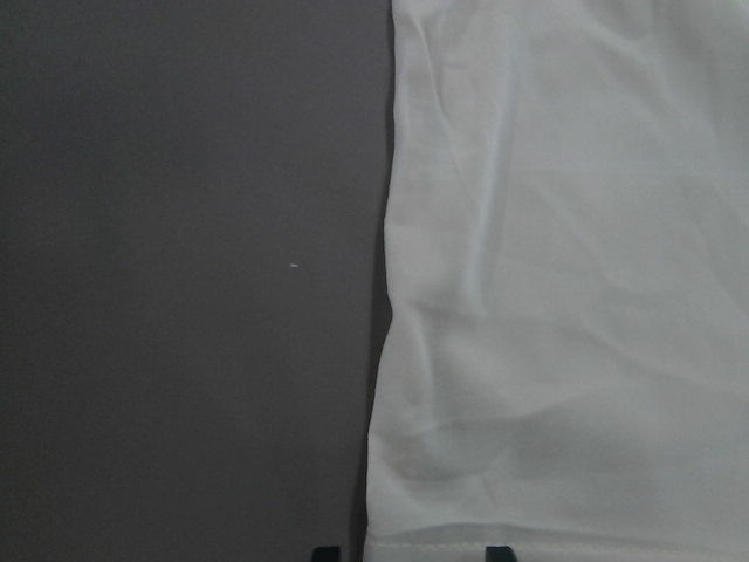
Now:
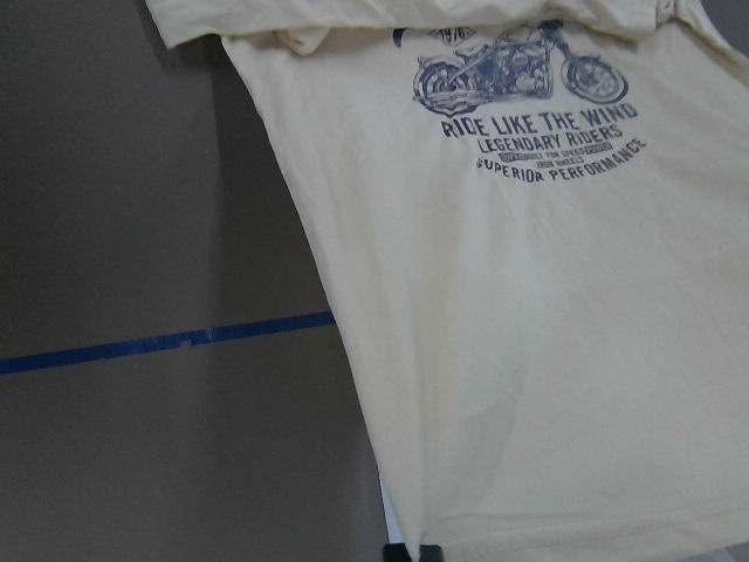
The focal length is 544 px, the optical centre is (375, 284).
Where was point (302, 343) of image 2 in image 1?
out of view
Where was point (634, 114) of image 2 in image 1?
out of view
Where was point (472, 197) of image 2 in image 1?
out of view
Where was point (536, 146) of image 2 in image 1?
out of view
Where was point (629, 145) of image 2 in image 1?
out of view
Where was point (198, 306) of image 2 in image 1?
out of view
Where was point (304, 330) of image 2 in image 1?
out of view
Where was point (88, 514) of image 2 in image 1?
out of view
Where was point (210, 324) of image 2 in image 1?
out of view
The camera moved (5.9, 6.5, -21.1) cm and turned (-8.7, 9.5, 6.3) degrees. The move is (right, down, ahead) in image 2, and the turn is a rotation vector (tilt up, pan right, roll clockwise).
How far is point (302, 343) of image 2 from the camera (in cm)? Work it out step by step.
Match in image 1: out of view, so can't triangulate
Estimated depth ≈ 38.4 cm
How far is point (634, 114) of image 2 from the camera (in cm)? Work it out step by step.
Match in image 1: out of view, so can't triangulate
Estimated depth ≈ 42.2 cm
